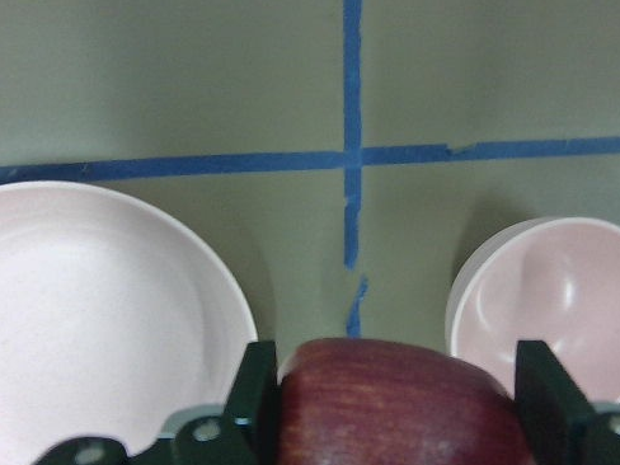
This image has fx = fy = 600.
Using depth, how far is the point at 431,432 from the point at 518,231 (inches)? 8.2 inches
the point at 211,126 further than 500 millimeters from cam no
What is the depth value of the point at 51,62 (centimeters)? 29.9 centimeters
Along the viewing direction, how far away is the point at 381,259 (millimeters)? 340 millimeters
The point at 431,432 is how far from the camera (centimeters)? 12.6 centimeters
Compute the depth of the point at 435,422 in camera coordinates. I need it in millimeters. 127 millimeters
